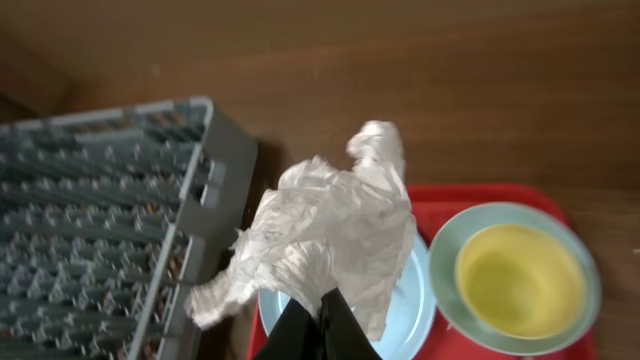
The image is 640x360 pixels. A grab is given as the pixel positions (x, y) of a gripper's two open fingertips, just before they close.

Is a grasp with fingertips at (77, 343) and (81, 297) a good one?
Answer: Yes

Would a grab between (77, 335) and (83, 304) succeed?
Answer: Yes

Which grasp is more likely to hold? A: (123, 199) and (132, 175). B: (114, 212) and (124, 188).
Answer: A

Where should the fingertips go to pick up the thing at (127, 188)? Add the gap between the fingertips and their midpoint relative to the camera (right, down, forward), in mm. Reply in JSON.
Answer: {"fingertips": [[130, 199], [143, 177]], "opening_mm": 37, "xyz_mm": [-263, 14, 472]}

